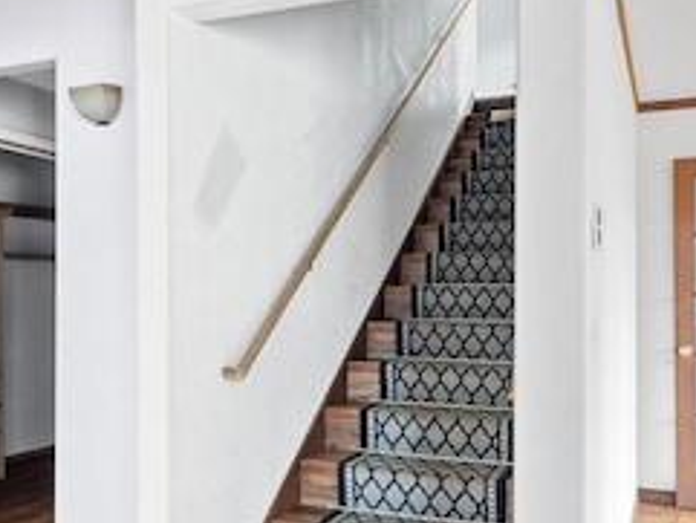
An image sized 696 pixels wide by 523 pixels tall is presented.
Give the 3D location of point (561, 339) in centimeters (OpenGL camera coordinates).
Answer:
(52, -19, -209)

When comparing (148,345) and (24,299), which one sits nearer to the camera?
(148,345)

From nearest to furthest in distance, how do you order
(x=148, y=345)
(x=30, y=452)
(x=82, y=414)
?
(x=148, y=345) < (x=82, y=414) < (x=30, y=452)

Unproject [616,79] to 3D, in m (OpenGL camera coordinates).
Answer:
(1.00, 0.68, -3.30)

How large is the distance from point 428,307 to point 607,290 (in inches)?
65.0

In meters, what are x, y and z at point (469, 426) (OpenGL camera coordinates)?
(0.49, -0.68, -3.48)

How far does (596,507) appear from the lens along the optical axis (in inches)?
91.3

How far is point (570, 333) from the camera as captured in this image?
208 cm

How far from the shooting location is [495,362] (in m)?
3.87

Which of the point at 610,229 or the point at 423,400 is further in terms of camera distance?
the point at 423,400

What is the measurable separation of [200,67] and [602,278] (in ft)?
4.62

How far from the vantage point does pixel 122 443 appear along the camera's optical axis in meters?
3.04

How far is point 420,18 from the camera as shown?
5.17m

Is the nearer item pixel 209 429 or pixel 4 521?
pixel 209 429

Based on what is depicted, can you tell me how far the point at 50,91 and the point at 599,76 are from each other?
3020mm

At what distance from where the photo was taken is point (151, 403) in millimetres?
2587

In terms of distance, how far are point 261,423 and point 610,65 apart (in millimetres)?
1761

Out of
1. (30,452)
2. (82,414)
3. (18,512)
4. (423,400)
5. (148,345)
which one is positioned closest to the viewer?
(148,345)

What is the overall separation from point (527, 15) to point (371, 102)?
213cm

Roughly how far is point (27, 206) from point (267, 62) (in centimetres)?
353

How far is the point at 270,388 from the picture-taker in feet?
10.4

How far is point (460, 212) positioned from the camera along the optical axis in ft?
17.2

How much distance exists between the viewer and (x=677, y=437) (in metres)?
4.92
